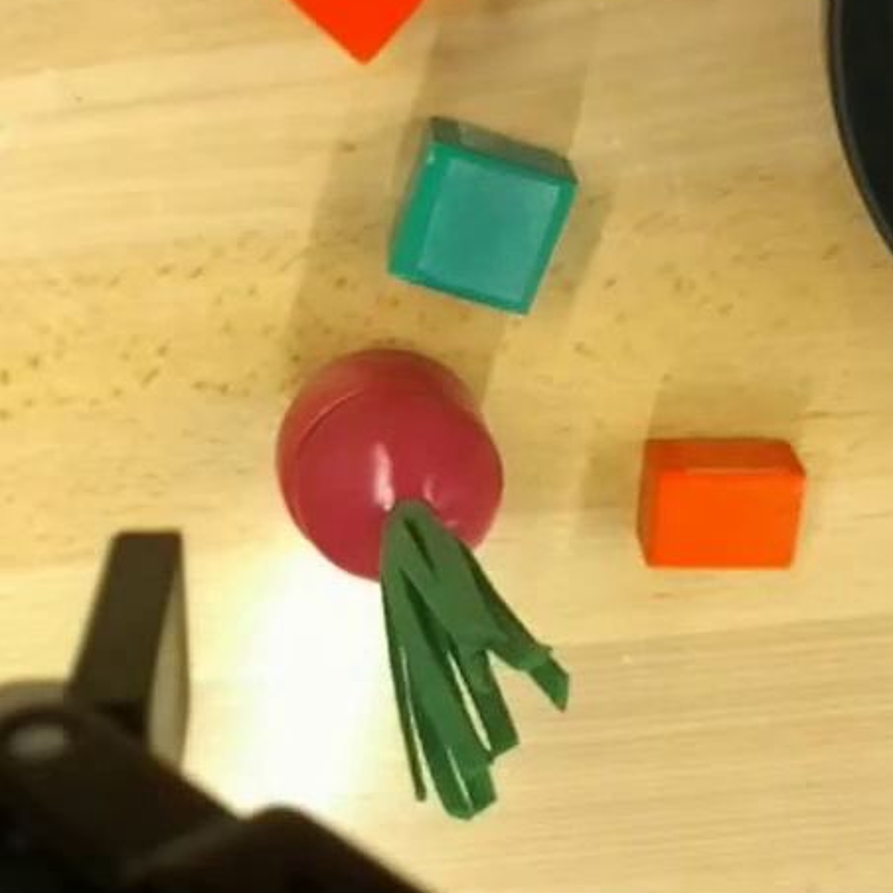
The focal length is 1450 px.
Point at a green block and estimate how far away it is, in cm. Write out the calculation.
Pixel: (492, 184)
Endpoints: (456, 294), (508, 139)
Size in pixels = sqrt((508 - 456)^2 + (294 - 139)^2) = 163 px
Actual size ≈ 3.5 cm
Distance from the camera = focal length * actual size / size in pixels = 1450 * 3.5 / 163 = 31.1 cm
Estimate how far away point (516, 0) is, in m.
0.320
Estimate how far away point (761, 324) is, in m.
0.355
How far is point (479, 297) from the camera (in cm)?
32.7
